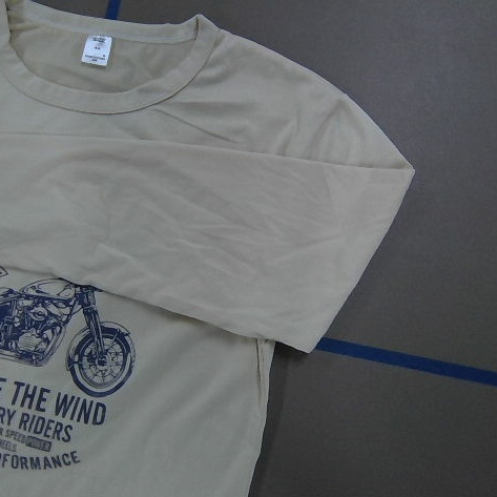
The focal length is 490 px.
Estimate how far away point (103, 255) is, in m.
0.370
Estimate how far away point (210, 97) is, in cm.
38.9
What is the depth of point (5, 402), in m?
0.360
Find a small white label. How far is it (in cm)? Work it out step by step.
Location: (98, 44)
Endpoints: (93, 64), (100, 34)
Size in the image = √((100 - 93)² + (64 - 34)²) = 31 px
True size ≈ 2.6 cm
Depth = focal length · true size / size in the image = 490 · 2.6 / 31 = 41.1 cm
